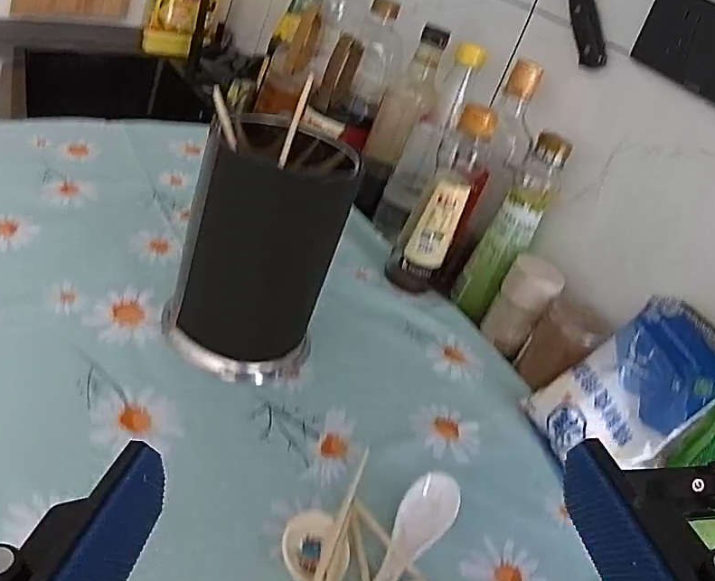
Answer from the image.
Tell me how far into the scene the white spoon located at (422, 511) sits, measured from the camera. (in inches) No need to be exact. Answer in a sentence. The white spoon located at (422, 511) lies at roughly 13 inches from the camera.
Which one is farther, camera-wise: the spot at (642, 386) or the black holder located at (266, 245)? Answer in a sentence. Ranking the spot at (642, 386) and the black holder located at (266, 245) by depth, the farther comes out as the spot at (642, 386).
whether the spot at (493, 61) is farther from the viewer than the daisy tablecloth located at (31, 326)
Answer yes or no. yes
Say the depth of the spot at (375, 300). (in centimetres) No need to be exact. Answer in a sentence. Along the camera's viewing axis, the spot at (375, 300) is 54 centimetres out.
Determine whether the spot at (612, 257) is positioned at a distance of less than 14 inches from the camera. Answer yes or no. no
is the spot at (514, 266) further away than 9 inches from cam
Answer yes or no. yes
